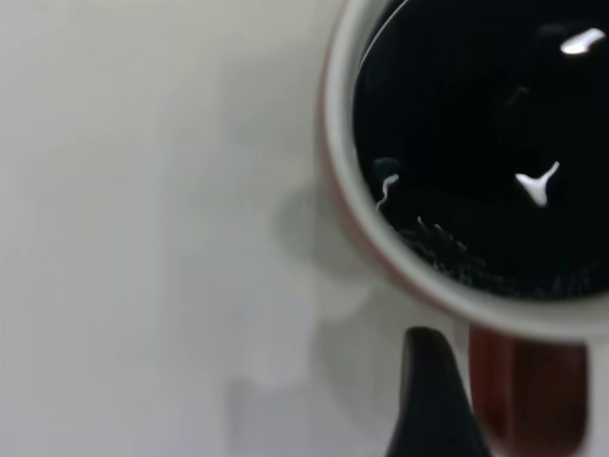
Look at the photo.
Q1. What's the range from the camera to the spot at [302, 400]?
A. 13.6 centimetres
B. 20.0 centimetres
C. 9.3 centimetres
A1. B

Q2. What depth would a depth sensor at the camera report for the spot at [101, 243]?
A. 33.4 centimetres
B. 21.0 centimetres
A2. B

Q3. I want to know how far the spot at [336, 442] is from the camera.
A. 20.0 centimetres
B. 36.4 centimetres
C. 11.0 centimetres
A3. A

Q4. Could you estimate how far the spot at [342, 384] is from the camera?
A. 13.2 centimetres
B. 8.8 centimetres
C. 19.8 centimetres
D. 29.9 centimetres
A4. C

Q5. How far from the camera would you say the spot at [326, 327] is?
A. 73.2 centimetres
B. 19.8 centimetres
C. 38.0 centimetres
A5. B

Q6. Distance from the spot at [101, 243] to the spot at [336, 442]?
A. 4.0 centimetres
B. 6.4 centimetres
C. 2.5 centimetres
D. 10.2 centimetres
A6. D

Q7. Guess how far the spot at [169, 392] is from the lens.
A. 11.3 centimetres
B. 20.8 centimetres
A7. B

